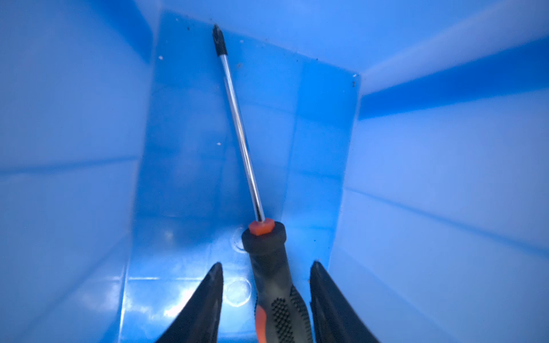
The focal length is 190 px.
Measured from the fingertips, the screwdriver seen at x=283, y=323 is 27 mm away.
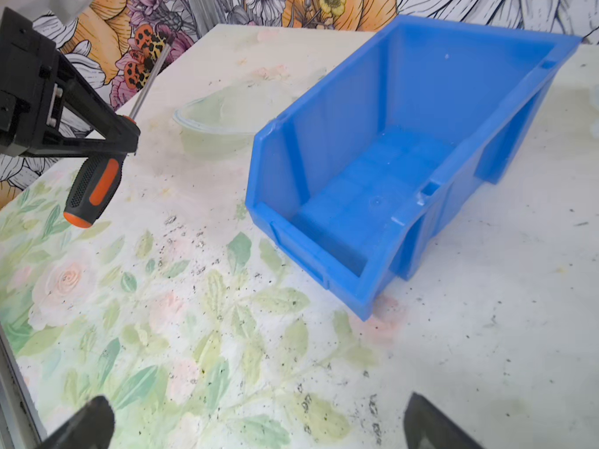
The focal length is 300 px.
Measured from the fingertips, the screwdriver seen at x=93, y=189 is 215 mm away.
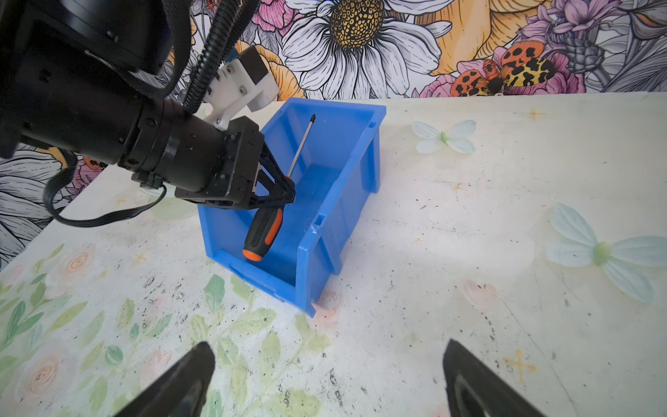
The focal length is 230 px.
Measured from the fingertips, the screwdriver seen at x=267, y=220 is 176 mm away.
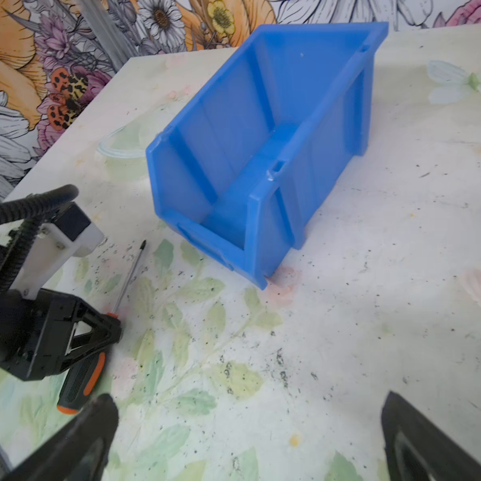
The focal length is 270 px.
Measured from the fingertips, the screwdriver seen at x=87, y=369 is 261 mm away.
